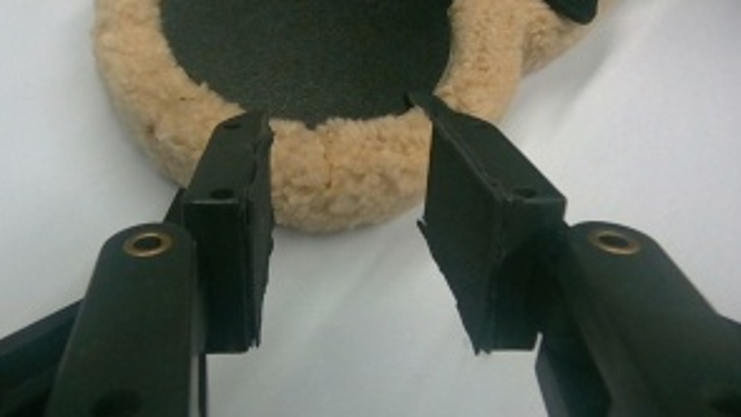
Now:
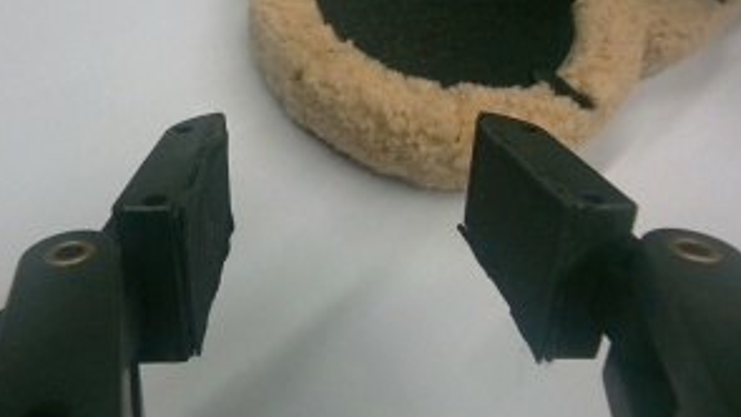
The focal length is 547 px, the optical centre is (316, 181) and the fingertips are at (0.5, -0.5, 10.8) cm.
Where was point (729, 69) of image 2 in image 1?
[616, 50]
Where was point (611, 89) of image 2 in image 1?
[489, 105]
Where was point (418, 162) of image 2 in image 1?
[291, 212]
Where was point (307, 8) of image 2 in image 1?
[155, 50]
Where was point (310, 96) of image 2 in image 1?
[166, 152]
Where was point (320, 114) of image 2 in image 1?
[181, 169]
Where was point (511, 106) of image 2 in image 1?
[383, 141]
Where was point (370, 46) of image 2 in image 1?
[229, 86]
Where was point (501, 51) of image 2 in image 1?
[373, 74]
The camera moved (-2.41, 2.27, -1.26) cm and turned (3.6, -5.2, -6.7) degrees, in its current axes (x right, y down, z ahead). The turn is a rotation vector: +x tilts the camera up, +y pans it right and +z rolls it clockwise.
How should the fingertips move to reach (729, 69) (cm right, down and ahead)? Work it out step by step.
Match in image 1: (616, 50)
Lens distortion: small
Without the rotation = (616, 50) rotated by (-3.6, 5.2, 6.7) degrees = (692, 120)
Disparity in y = 120 - 69 = 51 px
Pixels from centre = 120 - 181 = -61 px
Depth = (focal length * move down - pixels from centre * move ahead) / disparity = (547 * 2.27 - (-61) * (-1.26)) / 51 = (1241.69 - 76.86) / 51 = 1164.83 / 51 = 22.8 cm
Right of the camera ≈ 17.4 cm
Down from the camera ≈ -4.7 cm
Offset = (right, down, depth) - fingertips = (17.4, -4.7, 22.8) - (0.5, -0.5, 10.8) = (16.9, -4.2, 12.0) cm
Between the fingers? no
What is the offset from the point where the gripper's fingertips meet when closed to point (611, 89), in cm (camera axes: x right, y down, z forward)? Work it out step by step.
Match in image 1: (489, 105)
Lens distortion: small
Without the rotation = (489, 105) rotated by (-3.6, 5.2, 6.7) degrees = (550, 162)
Disparity in y = 162 - 89 = 73 px
Pixels from centre = 162 - 181 = -19 px
Depth = (focal length * move down - pixels from centre * move ahead) / disparity = (547 * 2.27 - (-19) * (-1.26)) / 73 = (1241.69 - 23.94) / 73 = 1217.75 / 73 = 16.7 cm
Right of the camera = (x - centre x) * depth / focal length = (611 - 316) * 16.7 / 547 = 9.0 cm
Down from the camera = (y - centre y) * depth / focal length = (89 - 181) * 16.7 / 547 = -2.8 cm
Offset = (right, down, depth) - fingertips = (9.0, -2.8, 16.7) - (0.5, -0.5, 10.8) = (8.5, -2.3, 5.9) cm
Between the fingers? no
